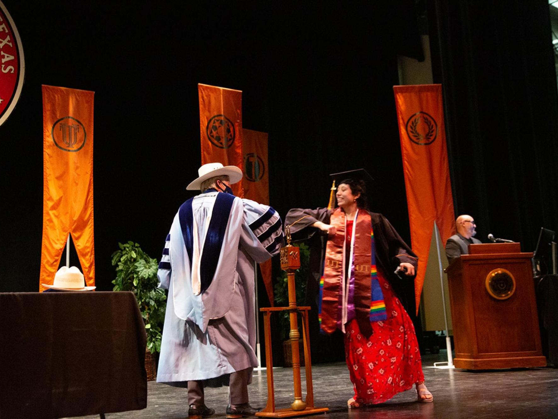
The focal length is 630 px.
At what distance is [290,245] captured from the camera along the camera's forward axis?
325cm

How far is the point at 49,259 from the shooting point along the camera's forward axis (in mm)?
5746

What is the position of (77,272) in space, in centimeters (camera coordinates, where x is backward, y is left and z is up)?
(-375, 120, -37)

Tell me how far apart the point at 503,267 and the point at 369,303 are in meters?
2.36

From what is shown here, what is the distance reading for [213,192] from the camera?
11.7 feet

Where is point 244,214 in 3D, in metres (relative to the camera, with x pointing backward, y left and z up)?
(-3.53, 0.19, -0.03)

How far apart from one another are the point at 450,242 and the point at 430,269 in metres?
3.62

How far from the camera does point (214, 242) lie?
134 inches

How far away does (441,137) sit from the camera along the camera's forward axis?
21.0 ft

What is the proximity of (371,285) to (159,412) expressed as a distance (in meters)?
1.41

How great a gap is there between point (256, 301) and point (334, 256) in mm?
4201

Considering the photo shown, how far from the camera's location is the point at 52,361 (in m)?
2.74

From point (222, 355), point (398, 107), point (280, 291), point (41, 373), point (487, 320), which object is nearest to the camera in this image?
point (41, 373)

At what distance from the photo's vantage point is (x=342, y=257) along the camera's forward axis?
142 inches

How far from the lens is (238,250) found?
351cm

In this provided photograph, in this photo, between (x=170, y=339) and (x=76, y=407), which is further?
(x=170, y=339)

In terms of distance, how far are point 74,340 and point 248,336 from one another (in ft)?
3.21

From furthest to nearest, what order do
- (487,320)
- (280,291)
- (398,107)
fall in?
(280,291)
(398,107)
(487,320)

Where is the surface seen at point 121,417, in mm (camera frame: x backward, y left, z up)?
(-3520, 884, -1161)

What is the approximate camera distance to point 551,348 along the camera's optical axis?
541cm

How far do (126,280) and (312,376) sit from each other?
7.24 feet

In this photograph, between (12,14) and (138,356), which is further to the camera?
(12,14)

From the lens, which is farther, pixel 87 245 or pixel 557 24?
pixel 557 24
